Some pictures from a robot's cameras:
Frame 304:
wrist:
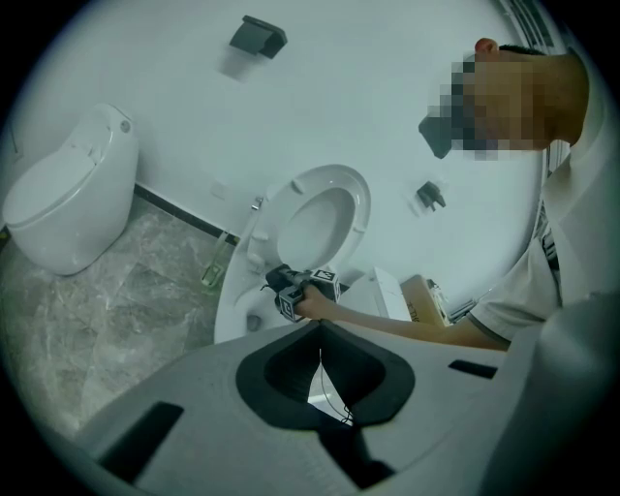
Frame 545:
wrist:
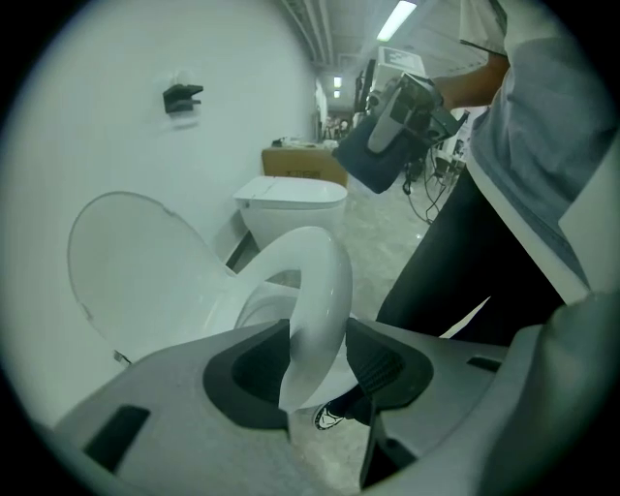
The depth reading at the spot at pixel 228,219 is 92.1 cm.
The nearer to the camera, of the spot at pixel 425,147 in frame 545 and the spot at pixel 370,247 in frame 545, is the spot at pixel 425,147 in frame 545.
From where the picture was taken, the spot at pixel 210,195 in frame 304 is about 68.6 cm away.
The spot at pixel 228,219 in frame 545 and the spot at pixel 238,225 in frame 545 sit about 13.3 cm from each other.
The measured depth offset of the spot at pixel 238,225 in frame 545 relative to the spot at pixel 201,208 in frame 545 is 37.9 cm.
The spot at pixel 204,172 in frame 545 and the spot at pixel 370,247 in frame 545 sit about 128.2 cm from each other.
